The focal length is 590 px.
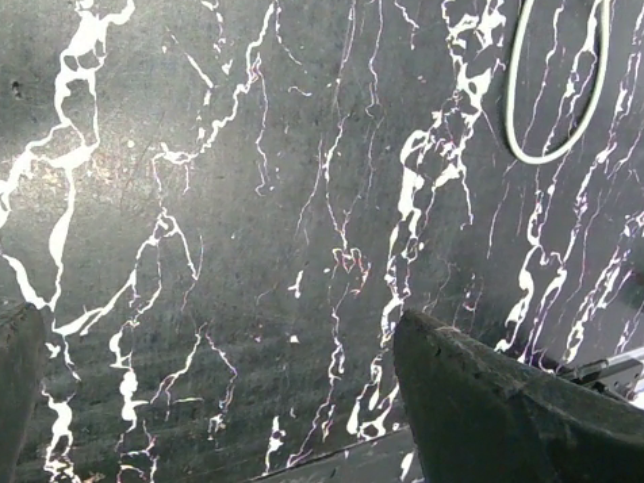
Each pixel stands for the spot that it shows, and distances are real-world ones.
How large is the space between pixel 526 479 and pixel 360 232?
24.6cm

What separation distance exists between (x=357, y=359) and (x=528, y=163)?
169 millimetres

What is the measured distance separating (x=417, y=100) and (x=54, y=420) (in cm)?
24.1

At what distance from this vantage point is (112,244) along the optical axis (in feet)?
0.782

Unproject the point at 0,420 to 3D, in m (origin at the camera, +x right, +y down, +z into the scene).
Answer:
(-0.064, 0.036, 0.109)

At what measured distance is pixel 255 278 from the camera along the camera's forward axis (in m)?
0.295

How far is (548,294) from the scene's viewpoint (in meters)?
0.490

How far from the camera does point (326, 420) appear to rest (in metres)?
0.377

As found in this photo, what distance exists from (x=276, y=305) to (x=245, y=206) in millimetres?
63

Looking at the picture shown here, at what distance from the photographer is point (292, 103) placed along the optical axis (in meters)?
0.270

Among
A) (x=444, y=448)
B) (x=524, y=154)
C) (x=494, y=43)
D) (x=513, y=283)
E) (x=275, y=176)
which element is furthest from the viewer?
(x=513, y=283)

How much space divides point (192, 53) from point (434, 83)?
144mm

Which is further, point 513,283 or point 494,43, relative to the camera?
point 513,283

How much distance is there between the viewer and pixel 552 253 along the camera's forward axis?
0.469 m

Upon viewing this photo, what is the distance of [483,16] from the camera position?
1.070 ft

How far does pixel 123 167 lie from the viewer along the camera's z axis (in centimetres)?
22.9

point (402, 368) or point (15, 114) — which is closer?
point (402, 368)

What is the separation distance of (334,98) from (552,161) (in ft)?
0.660

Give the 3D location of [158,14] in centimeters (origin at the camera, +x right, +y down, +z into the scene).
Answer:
(-6.2, -8.7, 21.6)

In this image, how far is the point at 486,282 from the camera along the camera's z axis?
1.404ft

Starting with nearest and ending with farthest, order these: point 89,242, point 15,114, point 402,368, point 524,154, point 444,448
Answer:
point 444,448
point 402,368
point 15,114
point 89,242
point 524,154

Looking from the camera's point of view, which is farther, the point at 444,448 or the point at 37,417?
the point at 37,417

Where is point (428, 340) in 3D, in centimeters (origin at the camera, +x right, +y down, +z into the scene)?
(2.2, 2.1, 12.8)
